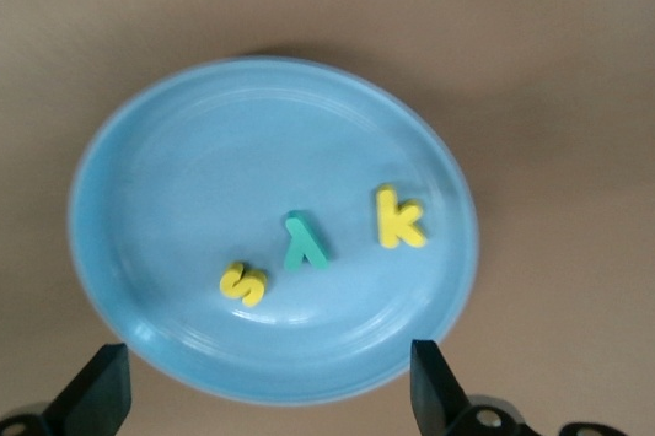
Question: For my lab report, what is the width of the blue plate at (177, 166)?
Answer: around 0.197 metres

